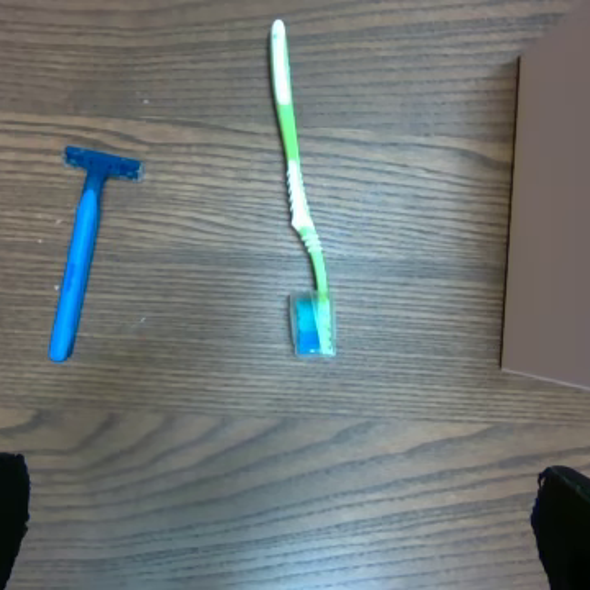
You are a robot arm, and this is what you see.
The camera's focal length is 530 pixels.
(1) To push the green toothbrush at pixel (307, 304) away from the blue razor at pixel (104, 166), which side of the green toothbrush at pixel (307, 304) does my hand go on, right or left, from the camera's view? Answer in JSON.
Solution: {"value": "left"}
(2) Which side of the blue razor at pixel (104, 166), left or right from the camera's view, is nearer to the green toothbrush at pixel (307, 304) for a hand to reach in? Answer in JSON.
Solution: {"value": "right"}
